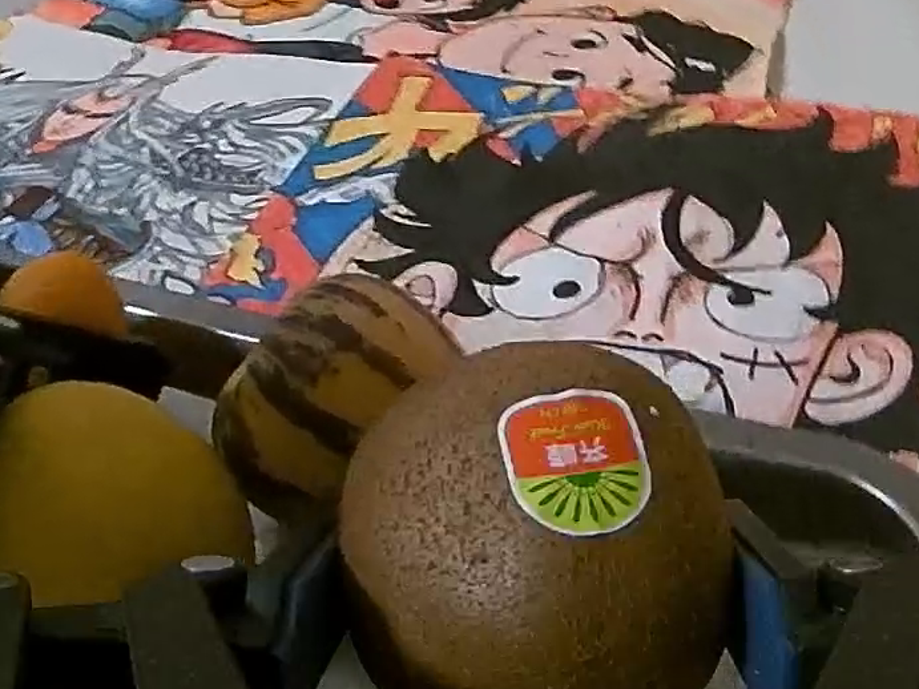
Q1. If you packed items into a bag while scanning the picture left to right, would the brown kiwi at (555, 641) go in after the yellow fruit at (89, 491)? Return JSON.
A1. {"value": "yes"}

Q2. If a robot mixed up left and right and fetched what it thought was the left one of the yellow fruit at (89, 491) and the brown kiwi in this image, which would it bring, the brown kiwi or the yellow fruit at (89, 491)? Return JSON.
A2. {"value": "the brown kiwi"}

